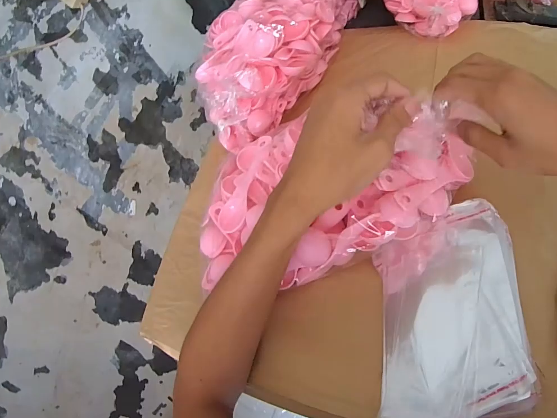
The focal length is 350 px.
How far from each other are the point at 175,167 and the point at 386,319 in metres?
0.945

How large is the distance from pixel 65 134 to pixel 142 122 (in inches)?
10.27

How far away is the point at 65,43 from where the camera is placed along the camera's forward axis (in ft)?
2.342

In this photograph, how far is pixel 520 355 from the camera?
20.2 cm

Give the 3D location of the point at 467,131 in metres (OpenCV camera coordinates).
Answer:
(0.144, -0.061, 0.233)

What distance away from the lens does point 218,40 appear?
1.461 feet

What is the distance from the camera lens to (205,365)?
11.36 inches

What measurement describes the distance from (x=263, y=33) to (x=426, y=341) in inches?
15.03

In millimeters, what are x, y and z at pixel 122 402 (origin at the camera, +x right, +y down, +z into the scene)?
(-564, 640, 955)

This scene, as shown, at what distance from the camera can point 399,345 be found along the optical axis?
269 millimetres

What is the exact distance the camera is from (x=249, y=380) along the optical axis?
32.8 centimetres

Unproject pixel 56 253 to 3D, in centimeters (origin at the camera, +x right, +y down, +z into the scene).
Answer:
(-60.7, 11.7, 78.5)

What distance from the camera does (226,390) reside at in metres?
0.297

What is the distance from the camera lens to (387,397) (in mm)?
251

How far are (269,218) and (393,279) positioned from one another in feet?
0.451

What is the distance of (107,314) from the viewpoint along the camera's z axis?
91.3 centimetres
